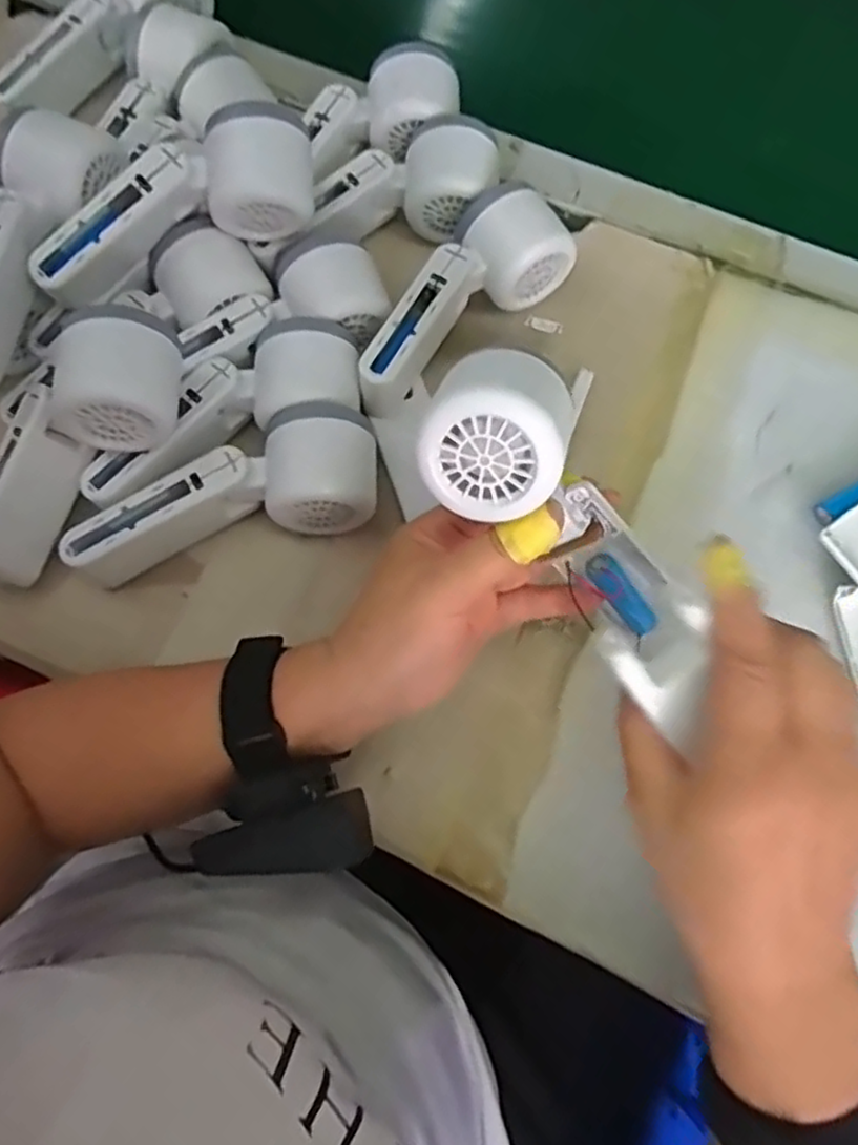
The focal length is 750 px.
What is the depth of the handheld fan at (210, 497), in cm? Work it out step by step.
Opposite edges: (61, 538), (377, 463)
True size: about 17.5 cm
Size in pixels = sqrt((377 - 61)^2 + (538 - 463)^2) = 325 px
Distance from the camera = focal length * true size / size in pixels = 750 * 17.5 / 325 = 40.4 cm
